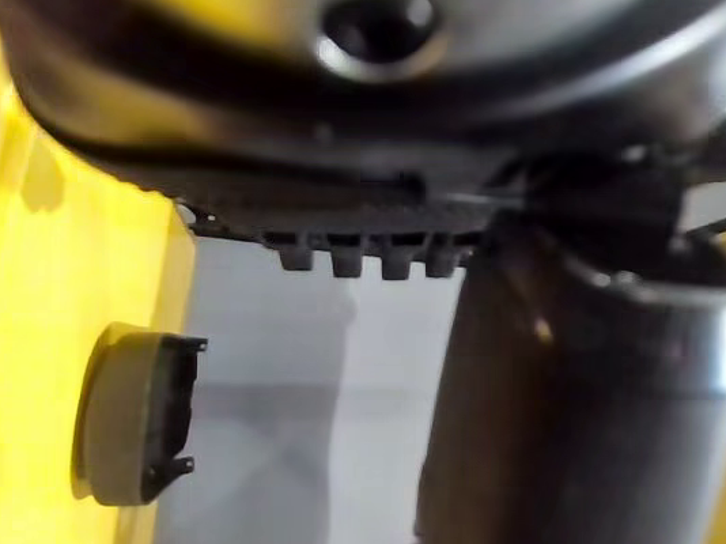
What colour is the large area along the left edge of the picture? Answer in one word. Yellow
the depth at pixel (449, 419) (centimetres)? 6.0
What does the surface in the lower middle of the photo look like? It is a plain pale grey or whitish surface with shadows on it.
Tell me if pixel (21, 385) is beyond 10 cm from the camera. Yes.
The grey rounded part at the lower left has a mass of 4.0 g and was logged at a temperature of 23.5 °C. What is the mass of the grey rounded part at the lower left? The grey rounded part has a mass of 4.0 g.
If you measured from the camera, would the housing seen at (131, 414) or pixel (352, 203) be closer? pixel (352, 203)
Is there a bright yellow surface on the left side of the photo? Yes, there is.
